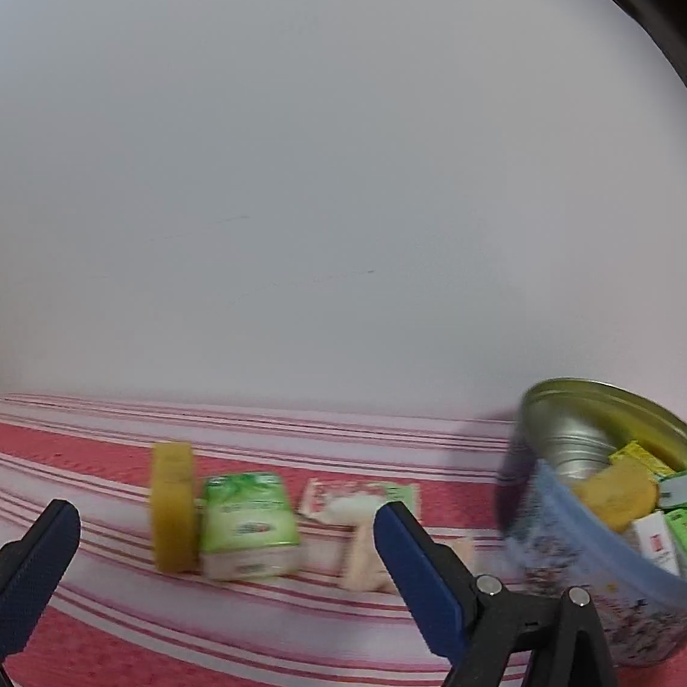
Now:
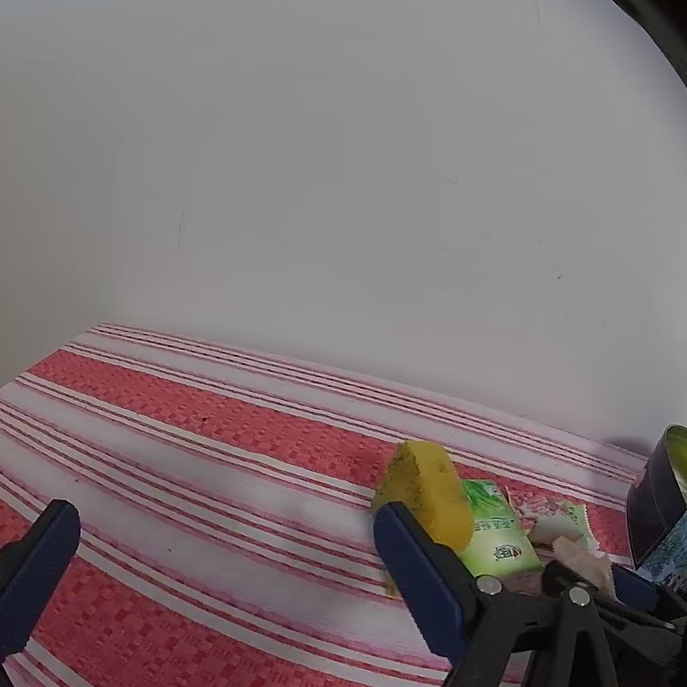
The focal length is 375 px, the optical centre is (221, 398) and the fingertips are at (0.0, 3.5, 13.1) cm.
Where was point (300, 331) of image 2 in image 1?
[174, 380]
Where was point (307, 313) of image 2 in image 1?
[175, 363]
